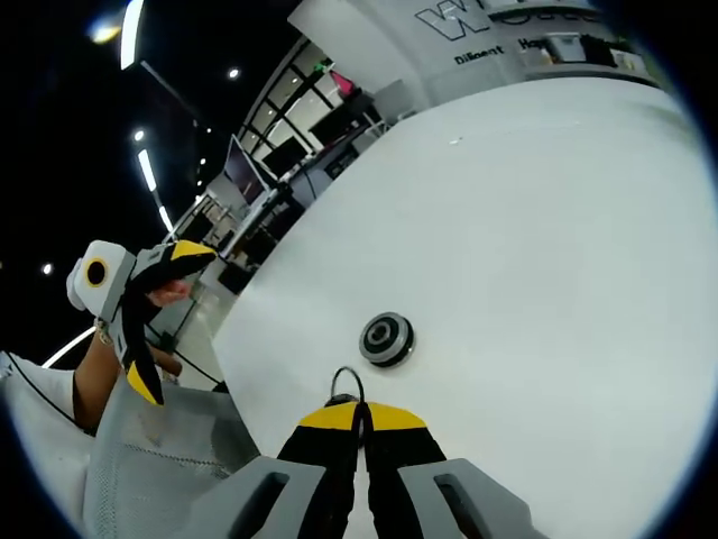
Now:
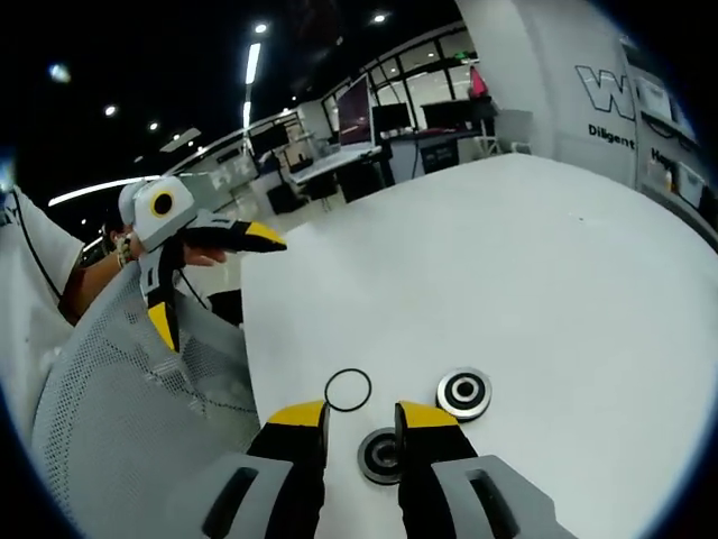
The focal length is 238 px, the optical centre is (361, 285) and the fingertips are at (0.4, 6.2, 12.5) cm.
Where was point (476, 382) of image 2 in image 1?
[387, 322]
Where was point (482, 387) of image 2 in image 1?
[395, 324]
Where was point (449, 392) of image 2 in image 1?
[366, 341]
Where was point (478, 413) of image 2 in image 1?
[402, 350]
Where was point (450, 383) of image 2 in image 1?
[367, 333]
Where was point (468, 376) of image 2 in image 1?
[381, 321]
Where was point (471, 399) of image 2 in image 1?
[387, 338]
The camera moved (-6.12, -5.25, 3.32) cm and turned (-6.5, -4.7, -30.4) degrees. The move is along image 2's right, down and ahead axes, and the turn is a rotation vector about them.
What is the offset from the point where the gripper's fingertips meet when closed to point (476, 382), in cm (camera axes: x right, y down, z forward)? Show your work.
Same point in image 1: (387, 322)
Lens distortion: too large to triangulate
Depth ≈ 15.0 cm
Right of the camera ≈ 8.4 cm
Down from the camera ≈ 7.1 cm
From the fingertips = (right, down, depth) - fingertips = (8.4, 7.1, 15.0) - (0.4, 6.2, 12.5) = (8.0, 0.9, 2.5) cm
Between the fingers? no
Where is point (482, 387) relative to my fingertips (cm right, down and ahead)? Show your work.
Same point in image 1: (395, 324)
Lens distortion: too large to triangulate
Depth ≈ 14.6 cm
Right of the camera ≈ 8.9 cm
Down from the camera ≈ 7.4 cm
From the fingertips = (right, down, depth) - fingertips = (8.9, 7.4, 14.6) - (0.4, 6.2, 12.5) = (8.5, 1.2, 2.1) cm
Between the fingers? no
